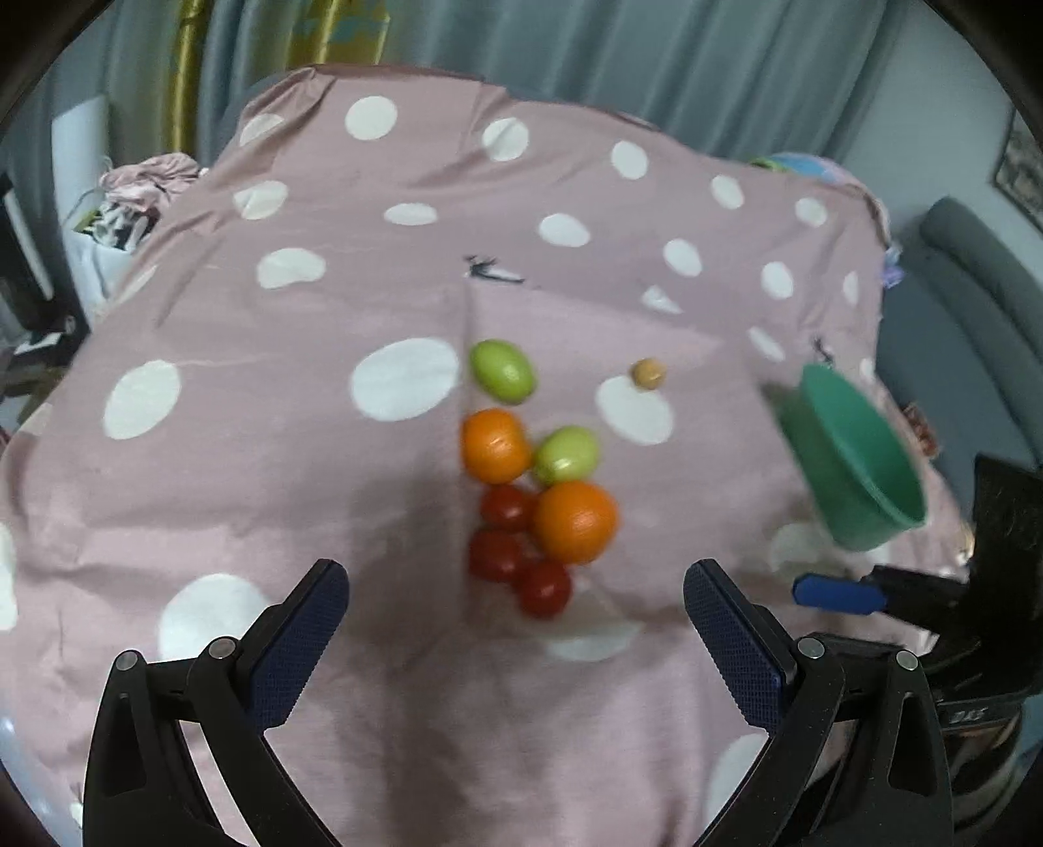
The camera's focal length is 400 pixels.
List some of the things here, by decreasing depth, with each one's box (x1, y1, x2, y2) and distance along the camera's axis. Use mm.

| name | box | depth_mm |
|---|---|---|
| small brown ball | [631, 358, 666, 391] | 323 |
| green fruit | [470, 339, 538, 405] | 262 |
| green fruit | [533, 426, 600, 487] | 229 |
| pink cloth | [0, 67, 960, 847] | 228 |
| orange fruit | [461, 409, 532, 485] | 212 |
| red tomato | [480, 484, 536, 532] | 206 |
| orange fruit | [533, 481, 619, 564] | 192 |
| red tomato | [469, 528, 531, 583] | 185 |
| red tomato | [514, 562, 573, 619] | 179 |

